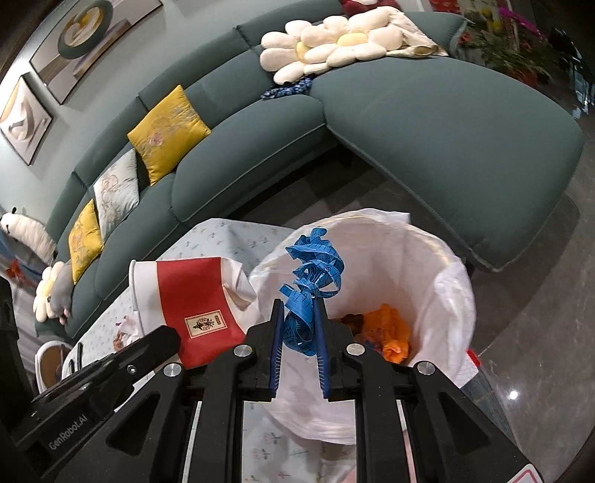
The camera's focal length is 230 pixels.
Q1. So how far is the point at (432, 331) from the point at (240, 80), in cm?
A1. Looks like 136.2 centimeters.

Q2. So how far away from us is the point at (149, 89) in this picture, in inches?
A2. 35.6 inches, roughly.

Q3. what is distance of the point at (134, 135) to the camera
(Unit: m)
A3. Roughly 0.938 meters from the viewpoint.

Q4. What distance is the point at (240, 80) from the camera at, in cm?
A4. The depth is 98.3 centimeters.

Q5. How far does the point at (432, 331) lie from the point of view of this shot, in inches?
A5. Close to 9.4 inches.

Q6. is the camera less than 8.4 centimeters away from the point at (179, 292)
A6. no

